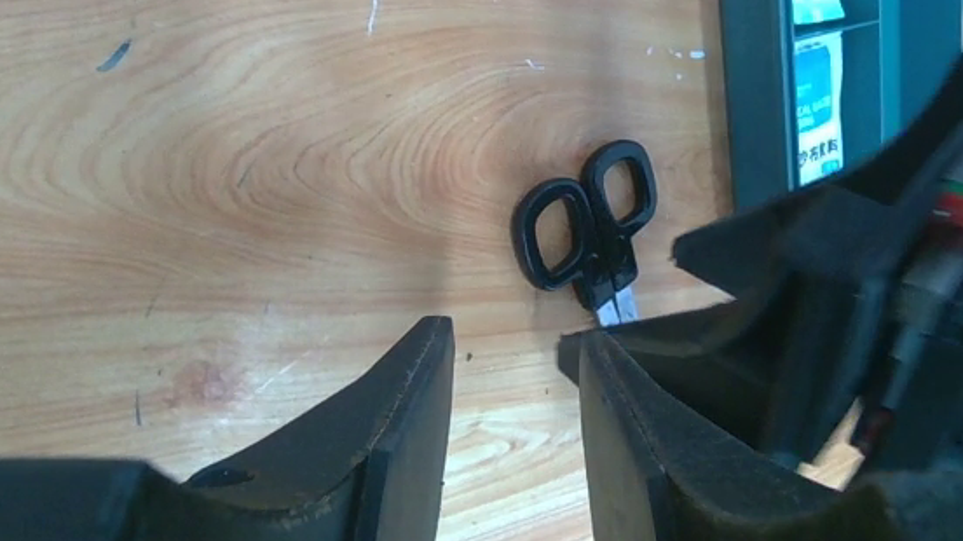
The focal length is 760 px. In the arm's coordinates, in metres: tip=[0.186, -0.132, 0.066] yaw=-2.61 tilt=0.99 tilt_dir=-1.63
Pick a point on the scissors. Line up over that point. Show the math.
Scissors: pixel (597, 267)
Going straight down, the gripper lands at: (360, 290)
Offset right in the picture ≈ 0.082 m
Offset up in the picture ≈ 0.000 m
Picture right, in the arm's axes = (cos(yaw), sin(yaw)) = (cos(-2.61), sin(-2.61)) = (-0.862, -0.507)
Picture up, in the arm's axes = (-sin(yaw), cos(yaw)) = (0.507, -0.862)
Move = offset right × picture right + offset up × picture up = 0.082 × (-0.862, -0.507) + 0.000 × (0.507, -0.862) = (-0.071, -0.042) m
Target = tip + move = (0.186, -0.132) + (-0.071, -0.042) = (0.115, -0.174) m
Distance to move = √((-0.071)² + (-0.042)²) = 0.082 m
Lined up already (within 0.02 m)? 0.082 ≥ 0.02, so no
